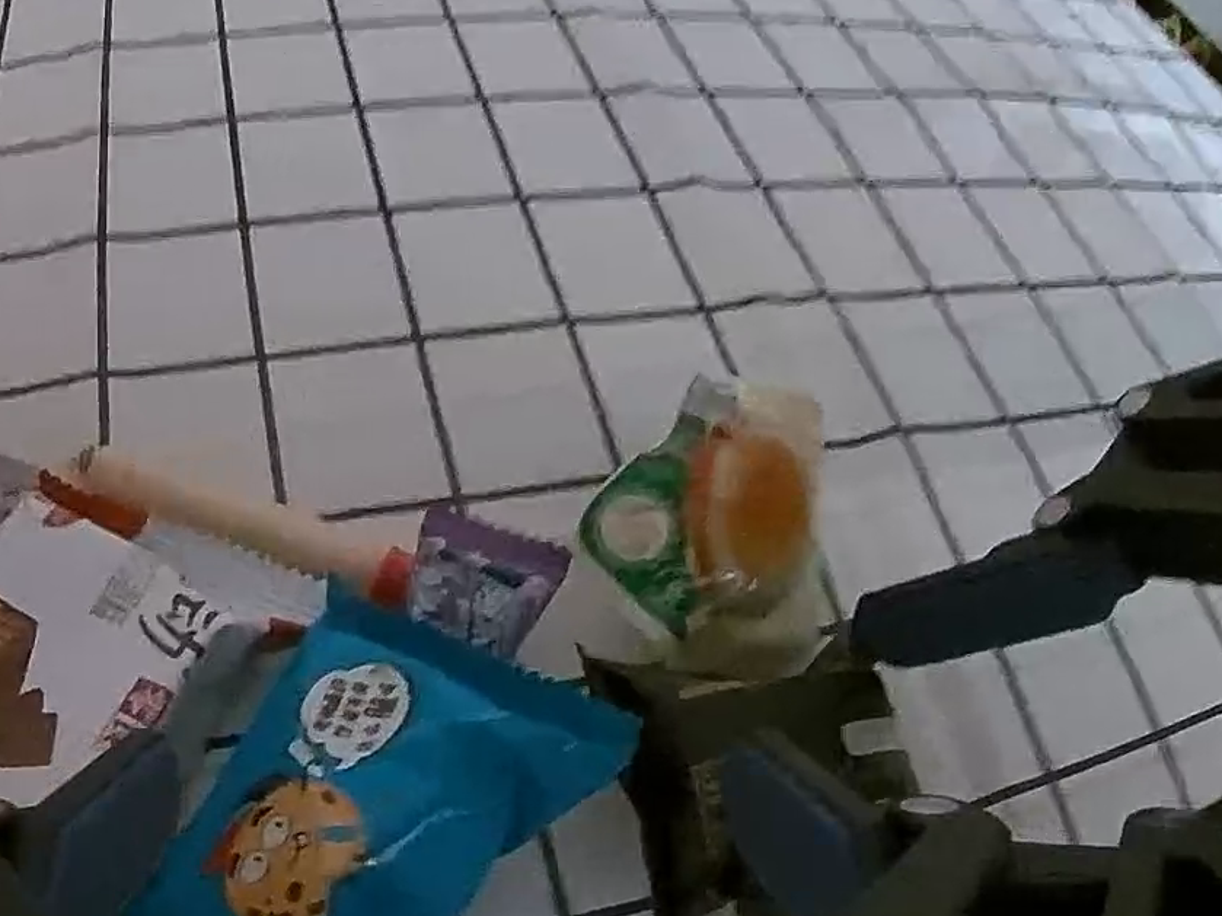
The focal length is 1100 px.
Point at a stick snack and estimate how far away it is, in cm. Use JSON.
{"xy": [232, 520], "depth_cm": 21.7}
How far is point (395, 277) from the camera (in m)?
0.27
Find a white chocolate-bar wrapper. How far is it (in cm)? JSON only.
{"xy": [58, 654], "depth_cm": 17.7}
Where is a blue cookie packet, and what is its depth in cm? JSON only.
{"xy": [350, 827], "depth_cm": 15.6}
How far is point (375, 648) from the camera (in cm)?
18.4
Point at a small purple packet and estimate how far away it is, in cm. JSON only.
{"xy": [479, 578], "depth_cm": 20.4}
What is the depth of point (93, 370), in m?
0.25
